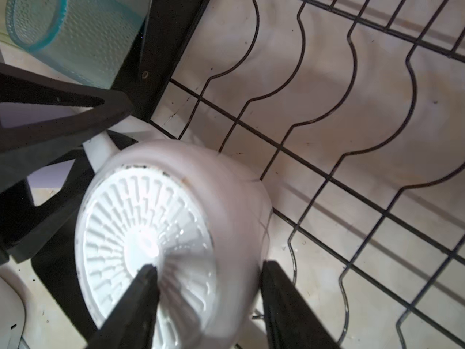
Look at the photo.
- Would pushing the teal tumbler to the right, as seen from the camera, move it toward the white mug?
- Yes.
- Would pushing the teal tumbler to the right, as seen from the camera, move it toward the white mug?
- Yes.
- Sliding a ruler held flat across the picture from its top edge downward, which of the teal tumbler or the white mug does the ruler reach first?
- The teal tumbler.
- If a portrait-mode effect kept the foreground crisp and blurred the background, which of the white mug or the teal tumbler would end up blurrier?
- The teal tumbler.
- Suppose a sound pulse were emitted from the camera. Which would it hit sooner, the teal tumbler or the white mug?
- The white mug.
